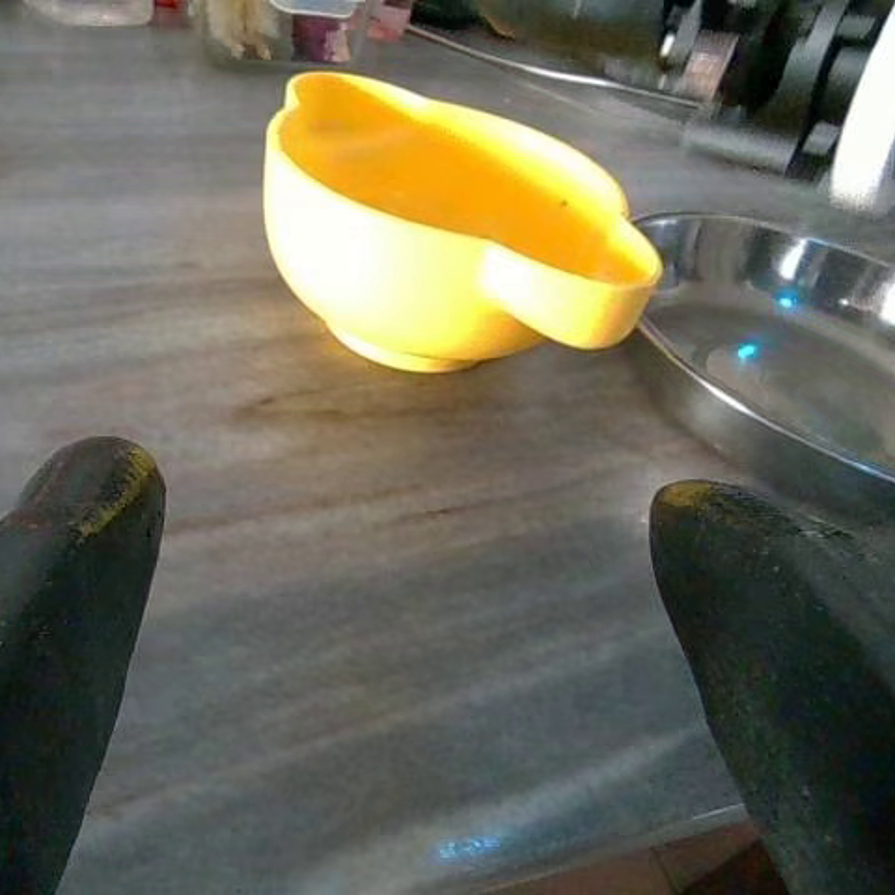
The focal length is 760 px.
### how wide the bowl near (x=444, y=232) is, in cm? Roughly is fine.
10

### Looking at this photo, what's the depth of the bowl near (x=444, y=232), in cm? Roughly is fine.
17

